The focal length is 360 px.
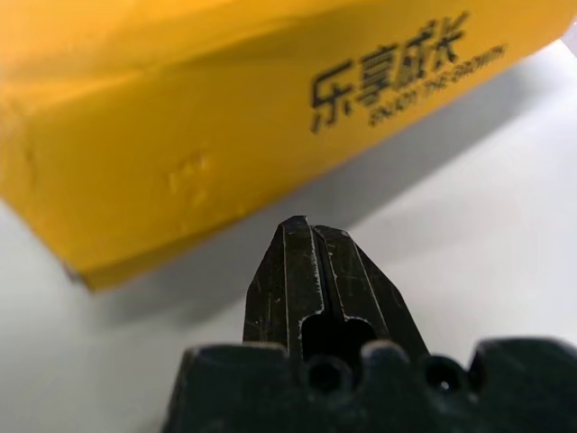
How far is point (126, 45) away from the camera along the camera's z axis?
0.06m

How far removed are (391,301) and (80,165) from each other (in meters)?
0.06

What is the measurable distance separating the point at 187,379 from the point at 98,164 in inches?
1.69

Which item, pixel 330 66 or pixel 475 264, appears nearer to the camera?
pixel 330 66

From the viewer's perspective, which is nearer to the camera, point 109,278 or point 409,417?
point 409,417

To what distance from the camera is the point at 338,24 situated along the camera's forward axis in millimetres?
76

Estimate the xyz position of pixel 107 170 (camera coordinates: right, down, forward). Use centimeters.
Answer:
(-3.5, -0.9, 7.0)

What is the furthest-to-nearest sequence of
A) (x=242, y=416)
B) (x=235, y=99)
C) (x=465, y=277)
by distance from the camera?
1. (x=465, y=277)
2. (x=235, y=99)
3. (x=242, y=416)

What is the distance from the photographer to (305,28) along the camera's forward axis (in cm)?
7.4

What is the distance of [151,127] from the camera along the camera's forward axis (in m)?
0.07

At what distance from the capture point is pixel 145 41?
0.06 metres

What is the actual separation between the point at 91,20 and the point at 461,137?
0.15 metres

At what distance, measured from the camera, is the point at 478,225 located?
0.14m

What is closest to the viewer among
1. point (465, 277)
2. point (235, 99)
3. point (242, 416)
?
point (242, 416)

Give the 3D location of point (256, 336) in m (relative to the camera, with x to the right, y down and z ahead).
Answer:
(-0.005, 0.021, 0.063)

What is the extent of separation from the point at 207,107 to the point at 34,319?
0.08 metres

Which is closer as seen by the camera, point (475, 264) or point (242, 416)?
point (242, 416)

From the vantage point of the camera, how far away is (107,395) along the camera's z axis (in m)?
0.09

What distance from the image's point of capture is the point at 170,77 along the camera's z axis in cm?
6.5

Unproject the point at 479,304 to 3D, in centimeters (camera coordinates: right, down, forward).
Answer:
(7.2, 3.2, 13.0)

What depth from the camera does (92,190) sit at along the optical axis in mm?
70

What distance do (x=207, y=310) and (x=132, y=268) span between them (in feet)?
0.10

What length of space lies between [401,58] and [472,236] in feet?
0.28
